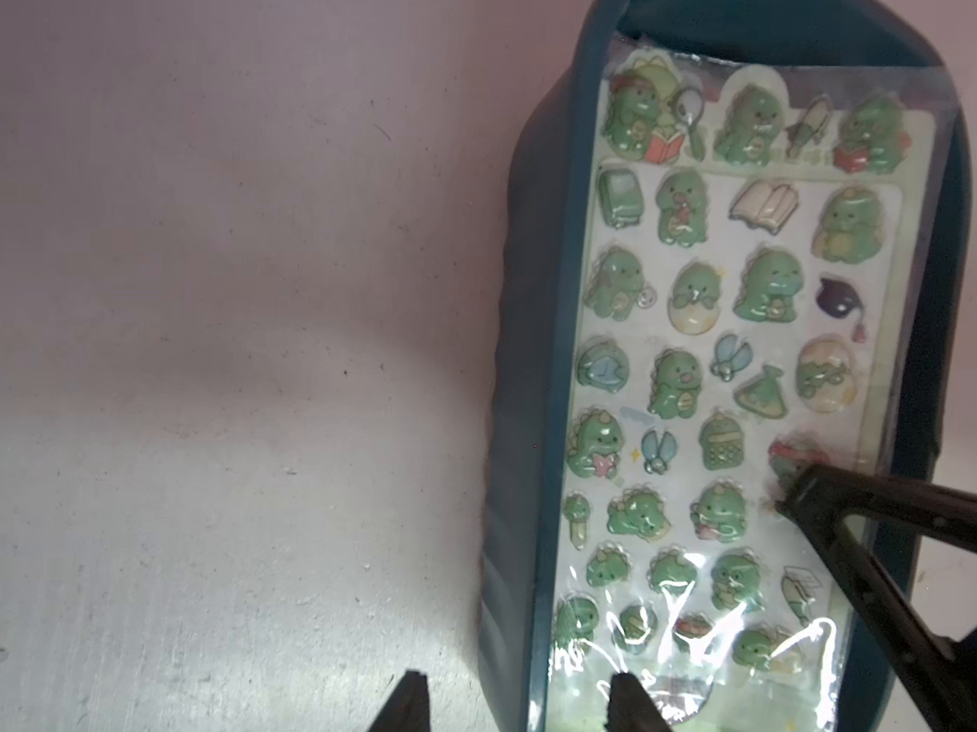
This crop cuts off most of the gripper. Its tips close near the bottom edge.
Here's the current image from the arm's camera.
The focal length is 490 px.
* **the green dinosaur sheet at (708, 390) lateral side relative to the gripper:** right
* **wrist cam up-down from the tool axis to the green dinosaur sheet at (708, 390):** up by 2.8 cm
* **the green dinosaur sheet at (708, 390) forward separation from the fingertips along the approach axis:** 7.9 cm
